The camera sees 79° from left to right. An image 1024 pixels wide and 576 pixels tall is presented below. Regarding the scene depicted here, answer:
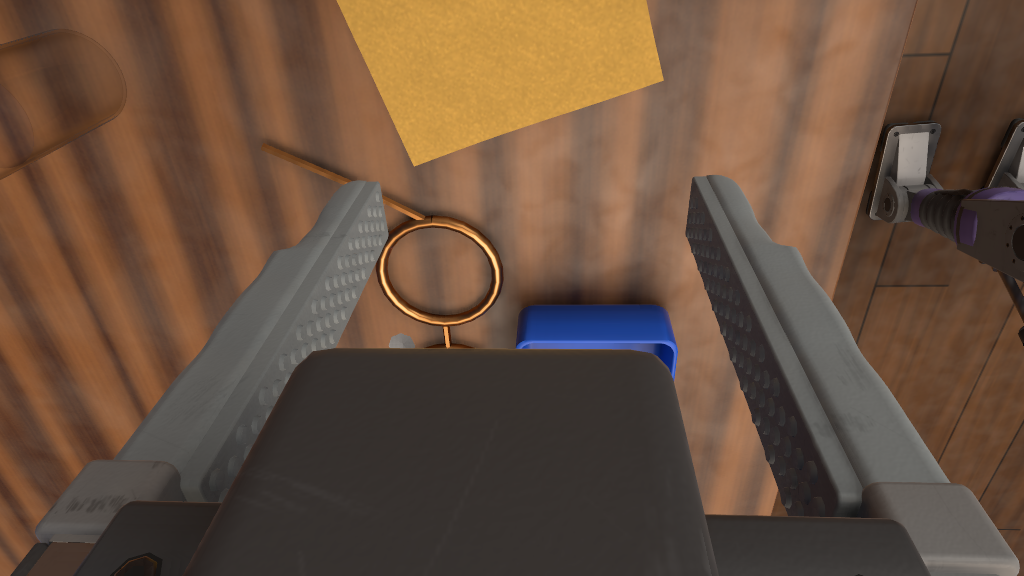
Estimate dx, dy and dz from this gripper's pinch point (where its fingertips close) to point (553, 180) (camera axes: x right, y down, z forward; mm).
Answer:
(19, -42, 203)

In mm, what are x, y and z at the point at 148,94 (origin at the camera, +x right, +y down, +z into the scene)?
(-207, -110, 355)

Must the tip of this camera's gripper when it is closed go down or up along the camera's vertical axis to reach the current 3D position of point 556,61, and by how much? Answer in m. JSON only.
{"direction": "up", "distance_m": 0.099}

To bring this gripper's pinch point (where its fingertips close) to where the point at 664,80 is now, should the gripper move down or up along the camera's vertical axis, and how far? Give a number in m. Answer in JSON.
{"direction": "up", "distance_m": 0.090}

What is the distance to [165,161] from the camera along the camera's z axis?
37.8cm

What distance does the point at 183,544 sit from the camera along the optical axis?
0.204 feet

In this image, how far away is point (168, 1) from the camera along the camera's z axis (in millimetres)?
327

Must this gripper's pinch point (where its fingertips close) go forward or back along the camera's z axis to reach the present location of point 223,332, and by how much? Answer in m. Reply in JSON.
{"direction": "back", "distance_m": 0.058}

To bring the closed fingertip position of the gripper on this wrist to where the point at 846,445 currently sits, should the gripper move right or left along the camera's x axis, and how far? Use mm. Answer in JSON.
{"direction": "right", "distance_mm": 38}

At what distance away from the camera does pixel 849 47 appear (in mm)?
320

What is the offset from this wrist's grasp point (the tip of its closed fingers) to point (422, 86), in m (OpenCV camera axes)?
(-0.055, -0.089, 0.176)

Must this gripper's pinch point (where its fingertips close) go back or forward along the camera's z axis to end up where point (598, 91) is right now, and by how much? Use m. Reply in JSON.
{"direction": "forward", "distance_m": 0.171}

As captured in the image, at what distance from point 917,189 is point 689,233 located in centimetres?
110.4

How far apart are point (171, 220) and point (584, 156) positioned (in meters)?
0.265

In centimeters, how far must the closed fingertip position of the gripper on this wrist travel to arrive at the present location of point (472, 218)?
22.3

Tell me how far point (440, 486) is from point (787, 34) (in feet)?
1.133

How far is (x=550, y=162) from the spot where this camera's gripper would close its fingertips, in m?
0.204

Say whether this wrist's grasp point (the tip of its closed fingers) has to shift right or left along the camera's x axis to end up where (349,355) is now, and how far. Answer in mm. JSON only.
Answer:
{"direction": "left", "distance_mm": 19}

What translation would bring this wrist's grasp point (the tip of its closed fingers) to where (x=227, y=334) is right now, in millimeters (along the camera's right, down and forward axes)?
(-56, 30, -58)

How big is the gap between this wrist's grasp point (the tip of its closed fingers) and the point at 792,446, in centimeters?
9.5
